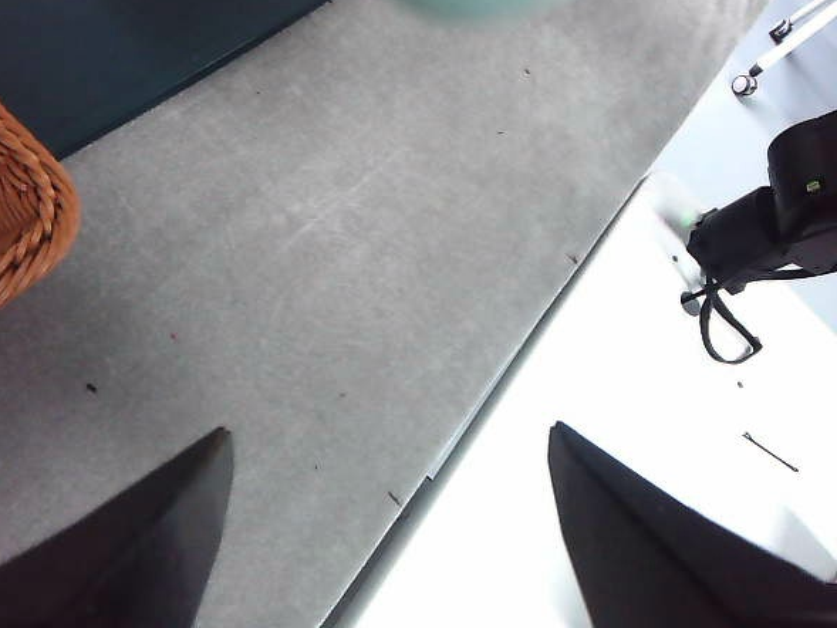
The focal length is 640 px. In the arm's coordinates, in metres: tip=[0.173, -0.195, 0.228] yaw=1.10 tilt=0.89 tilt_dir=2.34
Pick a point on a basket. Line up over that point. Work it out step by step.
Basket: at (2, 198)
Spot straight below the gripper: (225, 544)
Error right in the picture ≈ -0.113 m
Error up in the picture ≈ 0.125 m
Picture right, in the arm's axes = (cos(yaw), sin(yaw)) = (cos(1.10), sin(1.10)) = (0.454, 0.891)
Picture up, in the arm's axes = (-sin(yaw), cos(yaw)) = (-0.891, 0.454)
Move = error right × picture right + error up × picture up = -0.113 × (0.454, 0.891) + 0.125 × (-0.891, 0.454) = (-0.163, -0.044) m
Target = tip + move = (0.173, -0.195) + (-0.163, -0.044) = (0.010, -0.239) m
Distance to move = √((-0.163)² + (-0.044)²) = 0.169 m
Lined up before the move (within 0.02 m)? 0.169 ≥ 0.02, so no
